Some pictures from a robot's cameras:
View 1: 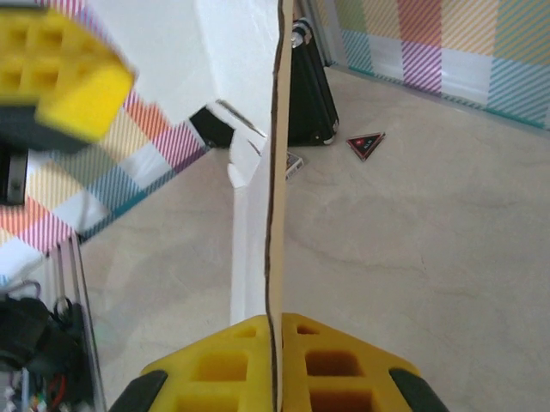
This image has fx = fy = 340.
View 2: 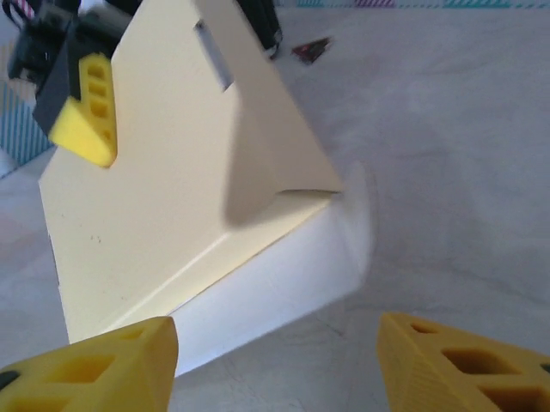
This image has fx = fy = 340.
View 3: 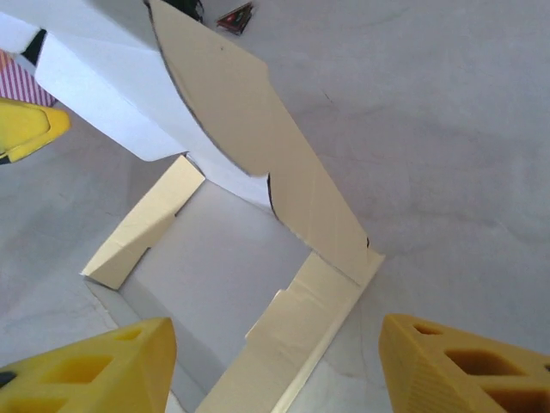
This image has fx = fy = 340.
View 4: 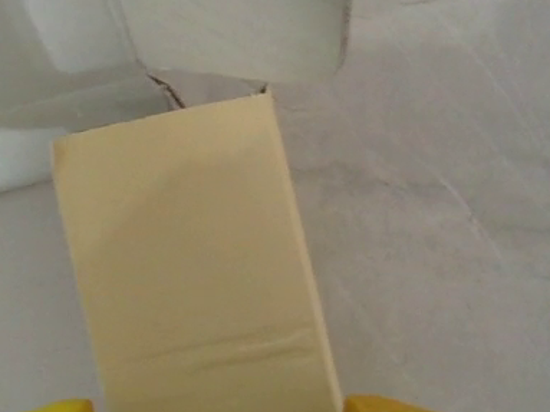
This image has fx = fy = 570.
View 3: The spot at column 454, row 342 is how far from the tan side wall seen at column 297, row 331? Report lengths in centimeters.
13.2
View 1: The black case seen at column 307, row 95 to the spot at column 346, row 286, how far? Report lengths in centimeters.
29.8
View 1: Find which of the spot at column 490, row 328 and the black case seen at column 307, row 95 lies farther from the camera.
black case seen at column 307, row 95
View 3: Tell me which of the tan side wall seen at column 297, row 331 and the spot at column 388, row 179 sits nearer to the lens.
tan side wall seen at column 297, row 331
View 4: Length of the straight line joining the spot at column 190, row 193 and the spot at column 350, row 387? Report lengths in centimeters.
7.1
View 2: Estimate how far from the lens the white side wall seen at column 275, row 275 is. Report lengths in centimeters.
14.9
